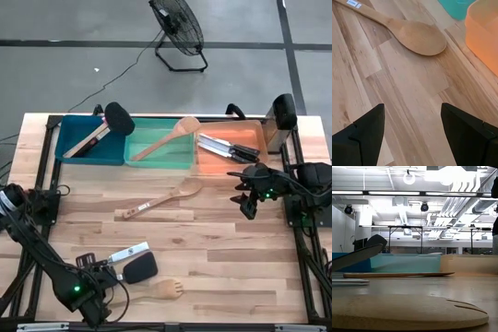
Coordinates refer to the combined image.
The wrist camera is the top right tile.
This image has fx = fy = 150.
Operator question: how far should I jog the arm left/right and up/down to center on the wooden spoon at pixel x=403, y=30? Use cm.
0.8 left, 5.1 up
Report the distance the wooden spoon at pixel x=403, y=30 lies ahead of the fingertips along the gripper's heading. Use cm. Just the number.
20.0
